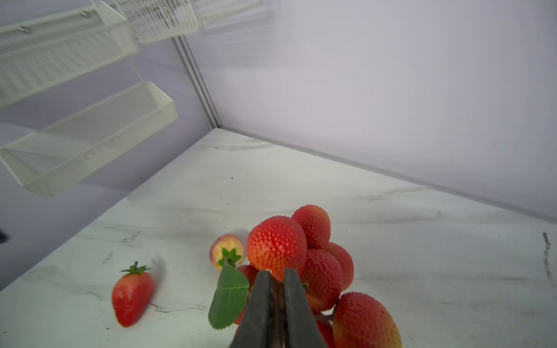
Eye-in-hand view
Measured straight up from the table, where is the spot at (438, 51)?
21.3 cm
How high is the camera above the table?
33.3 cm
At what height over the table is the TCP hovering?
23.5 cm
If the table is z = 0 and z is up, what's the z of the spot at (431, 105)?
13.6 cm
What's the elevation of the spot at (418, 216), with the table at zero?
0.0 cm
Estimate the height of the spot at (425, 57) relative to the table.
20.5 cm
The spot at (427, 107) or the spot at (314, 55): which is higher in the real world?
the spot at (314, 55)
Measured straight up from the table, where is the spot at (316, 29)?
25.6 cm
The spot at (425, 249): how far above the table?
0.0 cm
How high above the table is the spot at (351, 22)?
25.9 cm
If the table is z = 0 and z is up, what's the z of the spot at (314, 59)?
20.6 cm
